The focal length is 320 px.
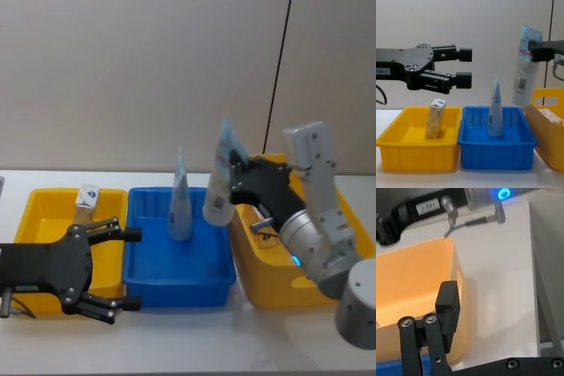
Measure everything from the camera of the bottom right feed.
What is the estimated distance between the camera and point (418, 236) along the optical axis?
2.772ft

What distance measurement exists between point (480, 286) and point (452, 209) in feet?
1.067

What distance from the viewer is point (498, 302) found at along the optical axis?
550mm

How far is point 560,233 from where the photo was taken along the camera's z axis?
0.877 metres

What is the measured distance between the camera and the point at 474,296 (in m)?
0.587

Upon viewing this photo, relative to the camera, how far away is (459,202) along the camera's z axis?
29.8 centimetres

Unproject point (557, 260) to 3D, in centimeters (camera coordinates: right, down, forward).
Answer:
(26.5, -6.5, 93.8)

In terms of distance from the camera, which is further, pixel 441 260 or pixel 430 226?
pixel 430 226

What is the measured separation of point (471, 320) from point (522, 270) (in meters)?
0.142

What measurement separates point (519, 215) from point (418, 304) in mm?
361

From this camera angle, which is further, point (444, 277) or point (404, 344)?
point (444, 277)

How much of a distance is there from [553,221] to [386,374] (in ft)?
2.002

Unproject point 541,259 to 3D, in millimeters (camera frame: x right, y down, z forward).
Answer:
(214, -67, 943)

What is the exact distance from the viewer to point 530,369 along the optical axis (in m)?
0.124

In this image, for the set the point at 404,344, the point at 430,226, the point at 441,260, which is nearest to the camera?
the point at 404,344

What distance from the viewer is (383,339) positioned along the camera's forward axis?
0.425 m

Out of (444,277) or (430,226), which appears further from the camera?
(430,226)

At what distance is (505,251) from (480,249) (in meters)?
0.068

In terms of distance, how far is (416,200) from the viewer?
28.2 cm

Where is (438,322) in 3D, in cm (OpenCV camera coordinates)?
(-1.5, 2.0, 16.1)

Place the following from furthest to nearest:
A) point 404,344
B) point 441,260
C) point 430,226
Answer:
point 430,226
point 441,260
point 404,344

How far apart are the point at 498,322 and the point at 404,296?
0.174 meters

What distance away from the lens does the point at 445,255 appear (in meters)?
0.527
